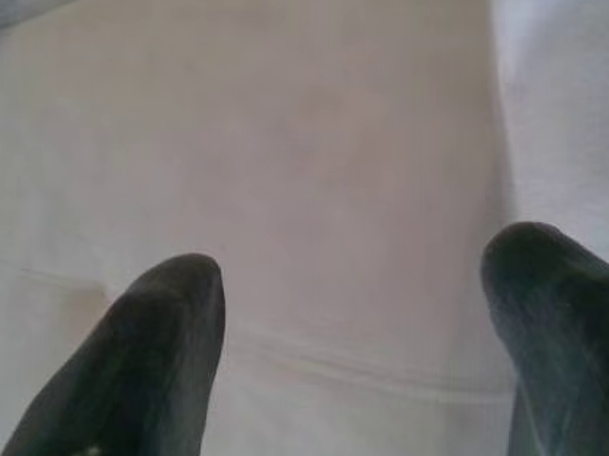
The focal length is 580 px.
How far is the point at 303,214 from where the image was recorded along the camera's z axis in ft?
1.046

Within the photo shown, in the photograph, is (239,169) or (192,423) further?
(239,169)

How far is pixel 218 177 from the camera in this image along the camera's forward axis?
14.41 inches

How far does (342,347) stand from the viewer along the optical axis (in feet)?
0.976

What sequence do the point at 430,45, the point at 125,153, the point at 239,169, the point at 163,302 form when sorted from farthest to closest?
the point at 125,153
the point at 239,169
the point at 430,45
the point at 163,302

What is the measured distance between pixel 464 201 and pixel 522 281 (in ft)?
0.585

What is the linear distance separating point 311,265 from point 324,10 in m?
0.144

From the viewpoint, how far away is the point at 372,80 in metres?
0.298

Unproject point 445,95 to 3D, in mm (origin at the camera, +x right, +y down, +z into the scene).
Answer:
(66, -63, 272)

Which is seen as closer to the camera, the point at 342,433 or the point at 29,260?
the point at 342,433

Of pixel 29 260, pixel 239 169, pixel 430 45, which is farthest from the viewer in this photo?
pixel 29 260

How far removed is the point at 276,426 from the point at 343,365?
0.054 meters

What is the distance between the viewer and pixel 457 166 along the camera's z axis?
266mm

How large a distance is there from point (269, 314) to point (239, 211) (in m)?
0.066

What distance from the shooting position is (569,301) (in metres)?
0.077

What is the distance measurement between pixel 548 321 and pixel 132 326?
5.5cm

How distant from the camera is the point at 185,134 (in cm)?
39.6

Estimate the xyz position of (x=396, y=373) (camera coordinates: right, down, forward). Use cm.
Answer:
(4.3, 6.9, 28.0)

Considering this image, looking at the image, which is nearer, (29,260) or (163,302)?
(163,302)

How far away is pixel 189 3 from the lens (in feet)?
1.365

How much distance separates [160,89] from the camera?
0.424 metres

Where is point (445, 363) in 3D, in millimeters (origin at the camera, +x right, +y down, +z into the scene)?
(64, 61, 266)

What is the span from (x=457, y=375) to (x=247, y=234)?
0.471 feet
